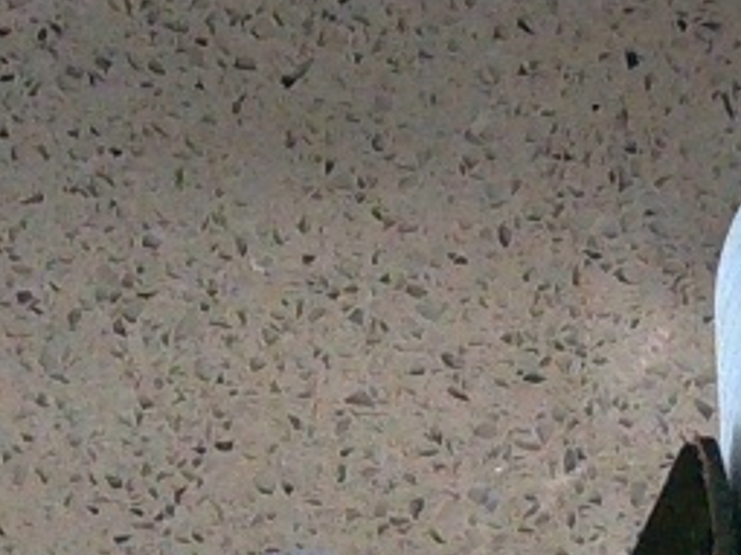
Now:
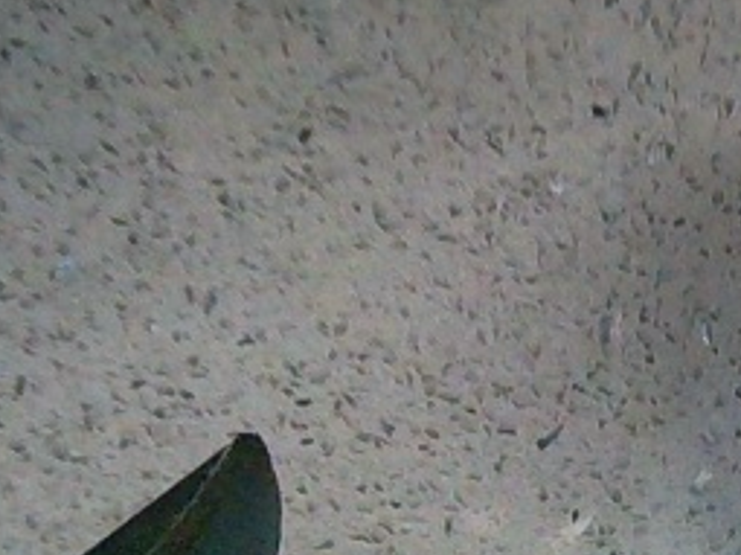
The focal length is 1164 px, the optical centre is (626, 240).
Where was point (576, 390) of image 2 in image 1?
[327, 19]
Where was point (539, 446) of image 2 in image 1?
[283, 83]
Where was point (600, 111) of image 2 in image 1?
out of view
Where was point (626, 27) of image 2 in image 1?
out of view
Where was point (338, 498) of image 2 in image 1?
[46, 143]
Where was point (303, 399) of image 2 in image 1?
out of view
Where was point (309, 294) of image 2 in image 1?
out of view
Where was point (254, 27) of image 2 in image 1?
out of view
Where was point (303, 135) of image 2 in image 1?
out of view
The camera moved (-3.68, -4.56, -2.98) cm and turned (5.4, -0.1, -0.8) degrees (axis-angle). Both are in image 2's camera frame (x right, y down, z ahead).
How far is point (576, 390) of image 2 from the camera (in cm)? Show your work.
In image 1: (327, 19)
Lens distortion: small
Without the rotation = (327, 19) rotated by (-5.4, 0.1, 0.8) degrees = (335, 127)
Parallax in y = 127 − 390 = -263 px
Pixels from centre = 127 − 240 = -113 px
Depth = (focal length × move down − pixels from centre × move ahead) ÷ parallax = (1164 × (-4.56) − (-113) × (-2.98)) ÷ (-263) = (-5307.84 − 336.74) ÷ (-263) = -5644.58 ÷ (-263) = 21.5 cm
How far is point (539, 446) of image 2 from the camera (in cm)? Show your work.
In image 1: (283, 83)
Lens distortion: small
Without the rotation = (283, 83) rotated by (-5.4, 0.1, 0.8) degrees = (290, 189)
Parallax in y = 189 − 446 = -257 px
Pixels from centre = 189 − 240 = -51 px
Depth = (focal length × move down − pixels from centre × move ahead) ÷ parallax = (1164 × (-4.56) − (-51) × (-2.98)) ÷ (-257) = (-5307.84 − 151.98) ÷ (-257) = -5459.82 ÷ (-257) = 21.2 cm
